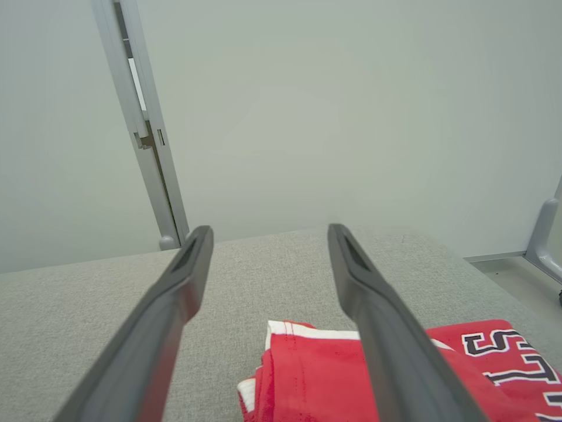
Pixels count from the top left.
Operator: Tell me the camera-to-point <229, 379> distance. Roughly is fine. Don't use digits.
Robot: twenty-four centimetres
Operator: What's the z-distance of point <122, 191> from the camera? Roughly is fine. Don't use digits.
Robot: sixty-five centimetres
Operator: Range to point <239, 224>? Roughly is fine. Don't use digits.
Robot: seventy-three centimetres
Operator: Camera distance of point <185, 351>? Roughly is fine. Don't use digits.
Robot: twenty-six centimetres
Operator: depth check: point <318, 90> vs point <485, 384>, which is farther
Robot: point <318, 90>
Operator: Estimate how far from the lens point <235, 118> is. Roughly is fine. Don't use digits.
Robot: sixty-two centimetres
